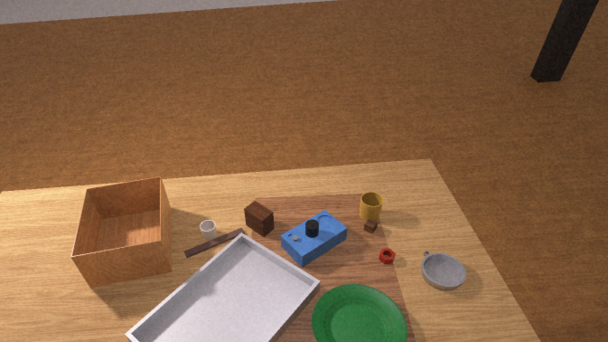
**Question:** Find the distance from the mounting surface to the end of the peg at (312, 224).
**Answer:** about 3.0 centimetres

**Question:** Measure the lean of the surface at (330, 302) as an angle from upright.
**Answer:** about 62°

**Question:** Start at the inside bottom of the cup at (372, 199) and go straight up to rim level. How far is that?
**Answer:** about 5.3 centimetres

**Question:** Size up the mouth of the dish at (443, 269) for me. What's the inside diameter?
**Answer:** about 8.2 centimetres

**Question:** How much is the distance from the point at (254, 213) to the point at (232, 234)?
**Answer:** about 8.1 centimetres

